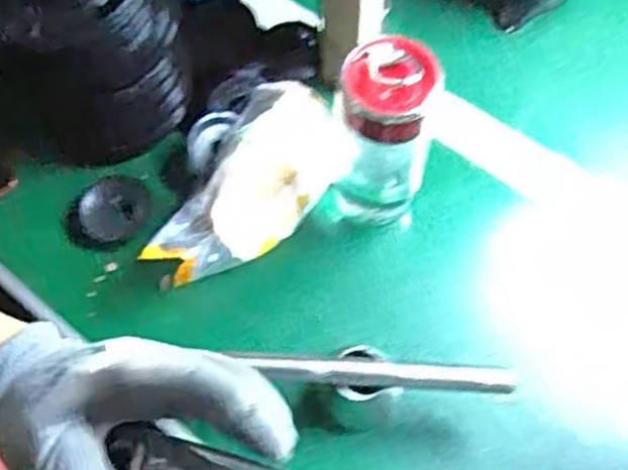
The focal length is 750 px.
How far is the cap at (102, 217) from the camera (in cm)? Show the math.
Opposite edges: (65, 214), (150, 214)
True size ≈ 7.1 cm
Size in the image = 150 - 65 = 85 px
Depth = focal length * true size / size in the image = 750 * 7.1 / 85 = 62.6 cm
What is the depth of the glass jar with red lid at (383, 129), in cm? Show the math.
Opposite edges: (390, 35), (385, 224)
True size ≈ 14.0 cm
Size in the image = sqrt((390 - 385)^2 + (224 - 35)^2) = 189 px
Depth = focal length * true size / size in the image = 750 * 14.0 / 189 = 55.6 cm
